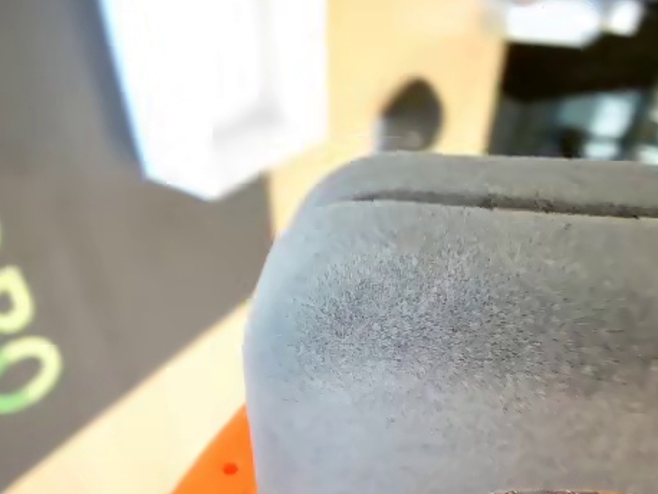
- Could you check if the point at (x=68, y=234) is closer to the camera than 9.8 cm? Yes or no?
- No.
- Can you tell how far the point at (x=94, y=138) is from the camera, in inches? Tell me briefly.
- The z-distance from the camera to the point at (x=94, y=138) is 5.4 in.
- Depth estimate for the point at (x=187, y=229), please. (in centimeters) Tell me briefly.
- Measured from the camera, the point at (x=187, y=229) is 17.9 cm away.
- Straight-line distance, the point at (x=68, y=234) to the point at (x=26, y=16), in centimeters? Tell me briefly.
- A string stretched from the point at (x=68, y=234) to the point at (x=26, y=16) would measure 8.0 cm.
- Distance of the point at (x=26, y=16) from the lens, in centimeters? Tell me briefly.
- From where the picture was taken, the point at (x=26, y=16) is about 11.1 cm away.
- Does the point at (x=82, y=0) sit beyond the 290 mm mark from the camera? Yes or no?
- No.
